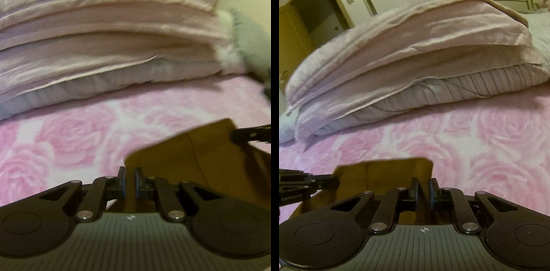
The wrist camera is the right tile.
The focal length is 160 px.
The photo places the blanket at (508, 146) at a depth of 0.21 m.
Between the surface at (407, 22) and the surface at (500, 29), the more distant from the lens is the surface at (407, 22).
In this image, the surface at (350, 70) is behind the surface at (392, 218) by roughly 0.25 m.
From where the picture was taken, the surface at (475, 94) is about 0.29 m away.
